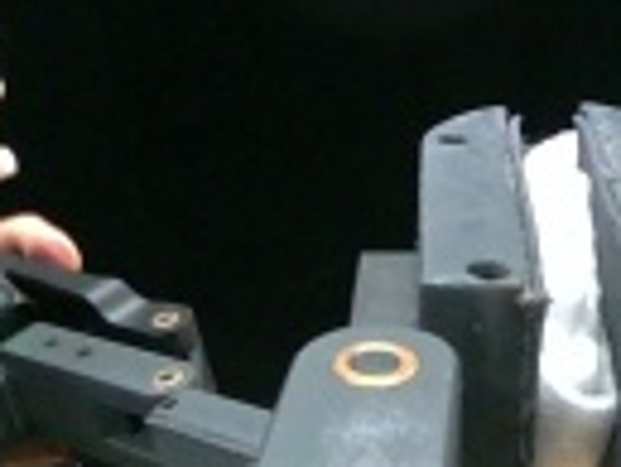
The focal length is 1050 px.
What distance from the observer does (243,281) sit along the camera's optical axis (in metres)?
1.516

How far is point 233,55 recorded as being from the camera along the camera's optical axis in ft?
4.653

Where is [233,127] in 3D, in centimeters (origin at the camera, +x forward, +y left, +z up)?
(145.4, 10.0, 14.7)

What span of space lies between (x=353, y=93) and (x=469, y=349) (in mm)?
1428

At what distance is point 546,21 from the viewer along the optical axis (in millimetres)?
1546

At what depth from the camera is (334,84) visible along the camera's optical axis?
4.844 feet

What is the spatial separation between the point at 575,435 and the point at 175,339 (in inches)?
5.17

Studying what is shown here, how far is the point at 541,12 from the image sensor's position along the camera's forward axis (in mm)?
1540

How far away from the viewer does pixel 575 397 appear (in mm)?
83

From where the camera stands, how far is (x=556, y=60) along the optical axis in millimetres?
1577

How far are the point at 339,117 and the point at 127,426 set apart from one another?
4.317 feet

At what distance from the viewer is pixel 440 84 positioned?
5.007 feet

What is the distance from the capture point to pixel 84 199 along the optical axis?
1423mm

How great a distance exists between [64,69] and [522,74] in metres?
0.666

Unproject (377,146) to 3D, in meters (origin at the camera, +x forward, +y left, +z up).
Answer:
(1.527, -0.102, 0.128)

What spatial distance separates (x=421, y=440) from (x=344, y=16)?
4.656 feet

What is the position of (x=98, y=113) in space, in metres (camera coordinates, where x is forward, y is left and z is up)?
(1.388, 0.267, 0.158)

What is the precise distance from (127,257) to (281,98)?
11.68 inches
